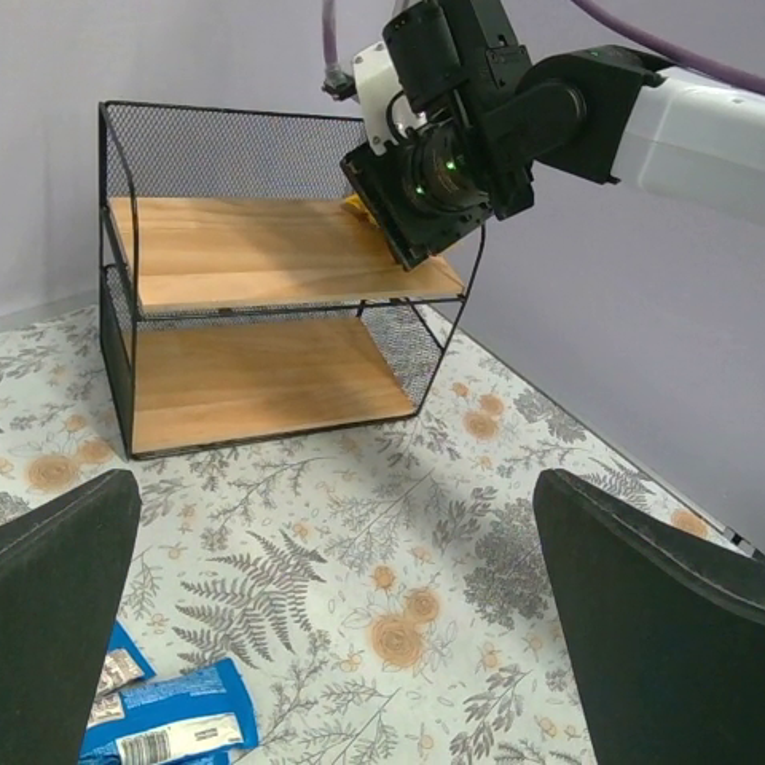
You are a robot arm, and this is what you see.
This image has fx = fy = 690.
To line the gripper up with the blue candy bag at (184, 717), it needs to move 10.4 cm to the left.
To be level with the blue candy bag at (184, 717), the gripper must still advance 3.7 cm.
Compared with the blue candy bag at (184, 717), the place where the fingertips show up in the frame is higher.
